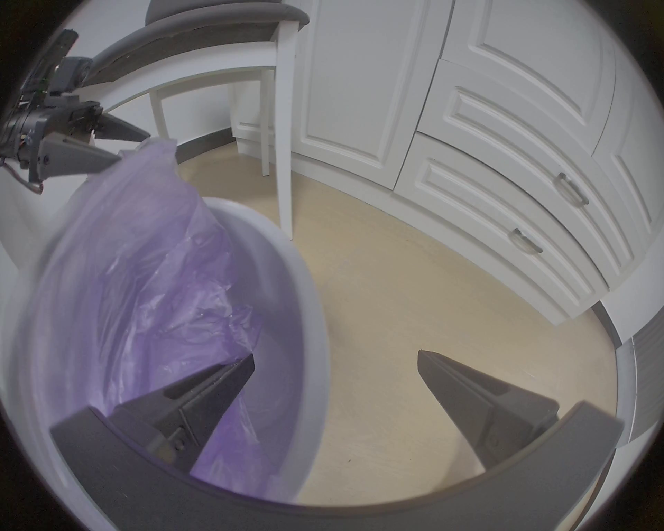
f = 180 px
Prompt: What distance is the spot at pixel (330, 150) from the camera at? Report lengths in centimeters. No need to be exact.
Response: 51 centimeters

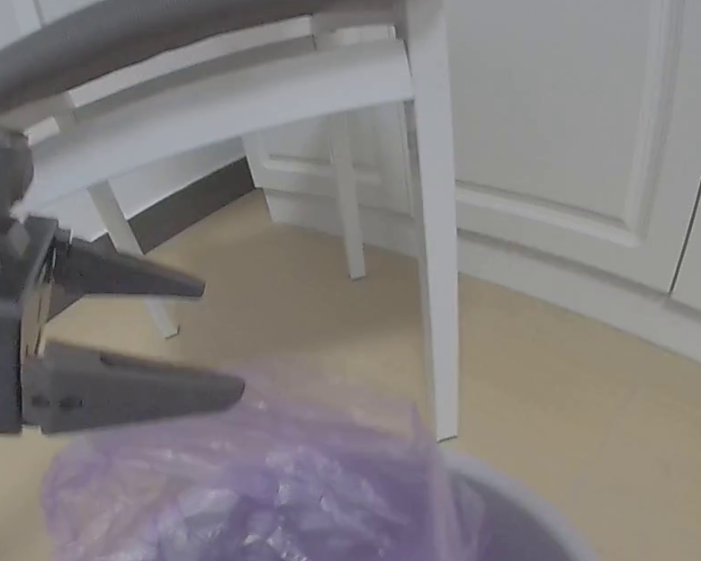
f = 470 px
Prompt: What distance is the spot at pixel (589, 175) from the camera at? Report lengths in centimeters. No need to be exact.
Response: 53 centimeters

